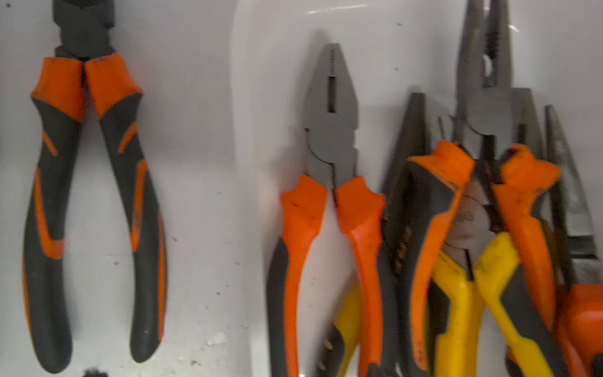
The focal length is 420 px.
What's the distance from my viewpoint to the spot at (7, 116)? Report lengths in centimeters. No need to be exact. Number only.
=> 16
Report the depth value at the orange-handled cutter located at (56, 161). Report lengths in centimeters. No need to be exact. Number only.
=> 15
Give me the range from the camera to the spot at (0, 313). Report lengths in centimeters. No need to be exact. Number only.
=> 17
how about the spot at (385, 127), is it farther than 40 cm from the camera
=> no
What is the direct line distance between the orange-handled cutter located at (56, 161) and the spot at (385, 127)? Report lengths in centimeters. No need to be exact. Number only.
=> 14
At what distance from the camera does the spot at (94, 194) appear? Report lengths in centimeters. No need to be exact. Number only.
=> 17
